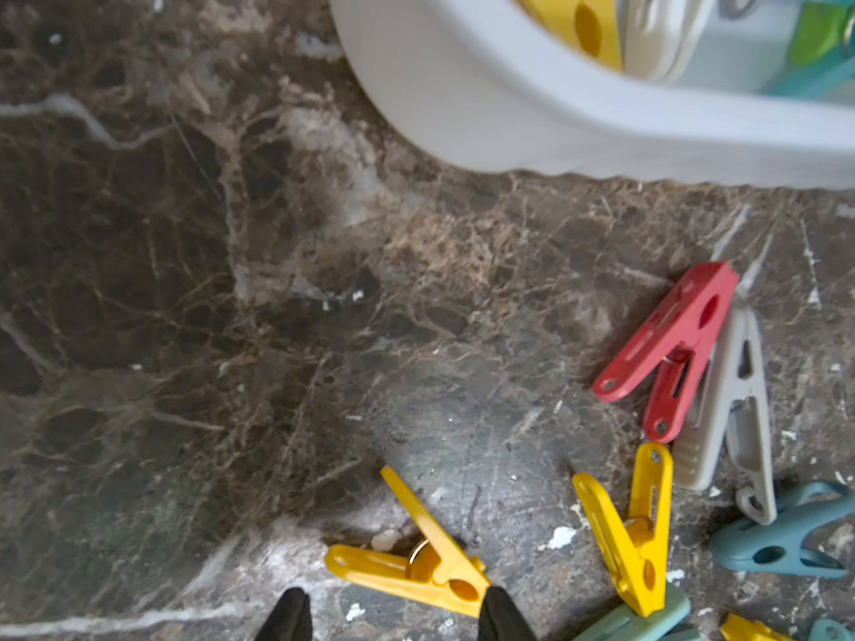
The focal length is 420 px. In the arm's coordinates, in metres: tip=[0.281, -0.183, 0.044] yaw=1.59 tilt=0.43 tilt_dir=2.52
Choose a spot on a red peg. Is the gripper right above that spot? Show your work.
Red peg: at (672, 339)
Going straight down, the gripper lands at: (366, 545)
Gap right in the picture ~ 0.095 m
Gap up in the picture ~ 0.056 m
Picture right, in the arm's axes = (cos(yaw), sin(yaw)) = (cos(1.59), sin(1.59)) = (-0.019, 1.000)
Picture up, in the arm's axes = (-sin(yaw), cos(yaw)) = (-1.000, -0.019)
Move = gap right * picture right + gap up * picture up = 0.095 * (-0.019, 1.000) + 0.056 * (-1.000, -0.019) = (-0.058, 0.094) m
New position = tip + move = (0.281, -0.183) + (-0.058, 0.094) = (0.223, -0.089) m
Distance to move = sqrt((-0.058)**2 + 0.094**2) = 0.110 m
Lined up (within 0.02 m)? 0.110 >= 0.02, so no
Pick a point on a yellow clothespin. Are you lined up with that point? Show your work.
Yellow clothespin: at (438, 577)
Going straight down, the gripper lands at: (366, 545)
Gap right in the picture ~ 0.020 m
Gap up in the picture ~ -0.008 m
Picture right, in the arm's axes = (cos(yaw), sin(yaw)) = (cos(1.59), sin(1.59)) = (-0.019, 1.000)
Picture up, in the arm's axes = (-sin(yaw), cos(yaw)) = (-1.000, -0.019)
Move = gap right * picture right + gap up * picture up = 0.020 * (-0.019, 1.000) + (-0.008) * (-1.000, -0.019) = (0.008, 0.020) m
New position = tip + move = (0.281, -0.183) + (0.008, 0.020) = (0.289, -0.163) m
Distance to move = sqrt(0.008**2 + 0.020**2) = 0.022 m
Lined up (within 0.02 m)? 0.022 >= 0.02, so no
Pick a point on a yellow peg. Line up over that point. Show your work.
Yellow peg: at (631, 540)
Going straight down, the gripper lands at: (366, 545)
Gap right in the picture ~ 0.087 m
Gap up in the picture ~ -0.007 m
Picture right, in the arm's axes = (cos(yaw), sin(yaw)) = (cos(1.59), sin(1.59)) = (-0.019, 1.000)
Picture up, in the arm's axes = (-sin(yaw), cos(yaw)) = (-1.000, -0.019)
Move = gap right * picture right + gap up * picture up = 0.087 * (-0.019, 1.000) + (-0.007) * (-1.000, -0.019) = (0.005, 0.087) m
New position = tip + move = (0.281, -0.183) + (0.005, 0.087) = (0.286, -0.096) m
Distance to move = sqrt(0.005**2 + 0.087**2) = 0.087 m
Lined up before the move (within 0.02 m)? 0.087 >= 0.02, so no
